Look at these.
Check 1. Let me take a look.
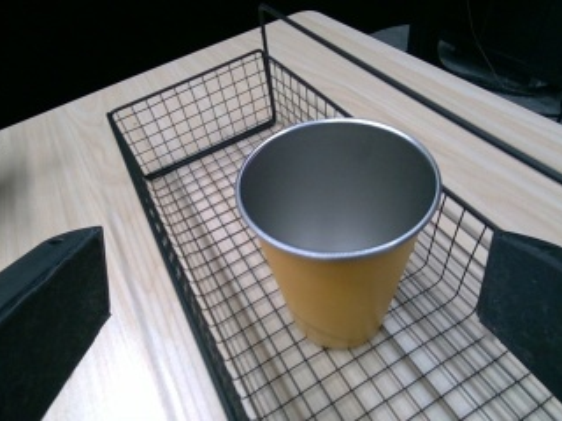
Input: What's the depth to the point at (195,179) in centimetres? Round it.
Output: 35 centimetres
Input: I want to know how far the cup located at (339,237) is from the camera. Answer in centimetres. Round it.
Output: 24 centimetres
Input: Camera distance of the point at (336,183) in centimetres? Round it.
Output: 22 centimetres
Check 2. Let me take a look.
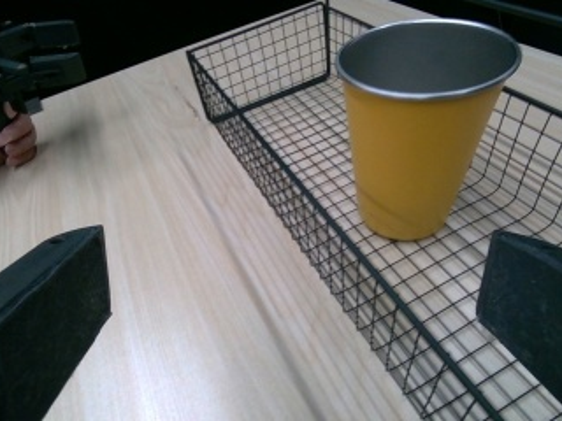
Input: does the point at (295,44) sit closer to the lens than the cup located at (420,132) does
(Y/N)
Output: N
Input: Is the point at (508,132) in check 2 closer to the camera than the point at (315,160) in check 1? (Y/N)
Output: N
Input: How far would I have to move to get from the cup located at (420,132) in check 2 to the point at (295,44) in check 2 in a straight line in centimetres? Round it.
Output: 37 centimetres
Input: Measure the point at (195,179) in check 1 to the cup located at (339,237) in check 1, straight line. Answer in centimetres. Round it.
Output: 16 centimetres
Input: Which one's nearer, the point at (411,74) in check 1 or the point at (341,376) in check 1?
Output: The point at (341,376) in check 1
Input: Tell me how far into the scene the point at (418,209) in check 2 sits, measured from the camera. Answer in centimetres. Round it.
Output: 23 centimetres
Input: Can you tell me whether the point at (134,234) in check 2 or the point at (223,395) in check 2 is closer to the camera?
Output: The point at (223,395) in check 2
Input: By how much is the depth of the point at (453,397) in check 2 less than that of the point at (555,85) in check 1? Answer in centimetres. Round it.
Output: 127 centimetres
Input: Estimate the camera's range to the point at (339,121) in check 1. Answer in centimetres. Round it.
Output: 19 centimetres
